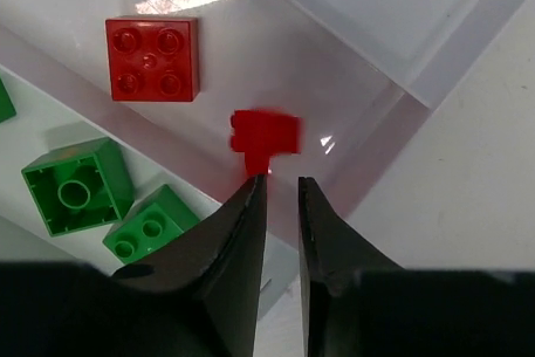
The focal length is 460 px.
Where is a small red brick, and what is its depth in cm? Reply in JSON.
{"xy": [266, 132], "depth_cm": 19.7}
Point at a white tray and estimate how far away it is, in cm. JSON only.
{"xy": [418, 98], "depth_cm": 18.4}
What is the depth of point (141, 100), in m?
0.18
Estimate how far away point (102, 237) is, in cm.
21.9
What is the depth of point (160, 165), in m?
0.18
